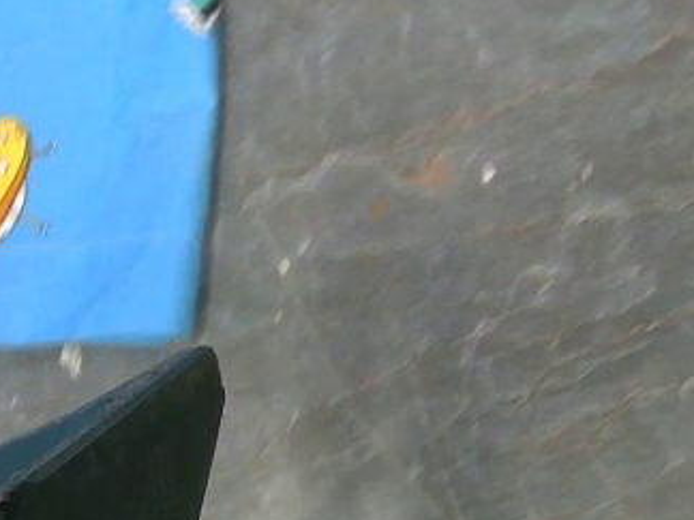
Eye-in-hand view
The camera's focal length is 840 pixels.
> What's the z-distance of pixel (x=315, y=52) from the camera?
0.289 m
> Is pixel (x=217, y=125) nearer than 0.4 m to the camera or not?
yes
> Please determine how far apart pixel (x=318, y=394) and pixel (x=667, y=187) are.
0.132 m
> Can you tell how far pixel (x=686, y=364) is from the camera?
0.253 m
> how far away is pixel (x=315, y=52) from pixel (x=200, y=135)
0.049 m
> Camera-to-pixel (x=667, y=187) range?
0.266 m
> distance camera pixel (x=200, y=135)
0.276 m
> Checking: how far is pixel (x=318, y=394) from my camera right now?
0.263 m
